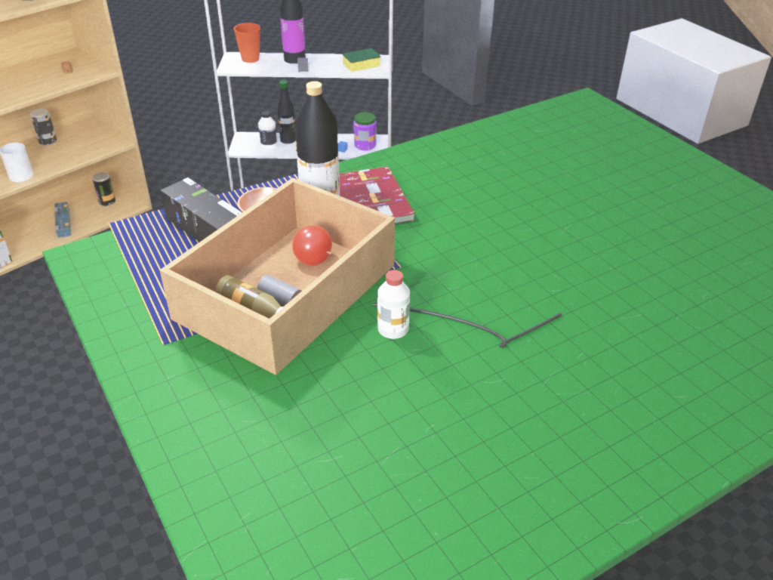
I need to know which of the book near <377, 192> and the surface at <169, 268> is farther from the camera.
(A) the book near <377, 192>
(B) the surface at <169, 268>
A
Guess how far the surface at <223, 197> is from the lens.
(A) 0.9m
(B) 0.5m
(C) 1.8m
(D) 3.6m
C
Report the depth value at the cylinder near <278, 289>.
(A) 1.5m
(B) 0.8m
A
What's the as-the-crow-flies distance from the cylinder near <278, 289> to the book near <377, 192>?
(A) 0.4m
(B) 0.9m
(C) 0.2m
A
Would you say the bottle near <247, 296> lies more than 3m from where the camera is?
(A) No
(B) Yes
A
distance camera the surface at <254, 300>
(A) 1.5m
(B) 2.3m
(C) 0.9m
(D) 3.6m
A
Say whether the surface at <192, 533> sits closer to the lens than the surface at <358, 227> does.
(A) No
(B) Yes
B
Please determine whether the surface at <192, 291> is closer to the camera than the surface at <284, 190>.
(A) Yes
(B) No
A
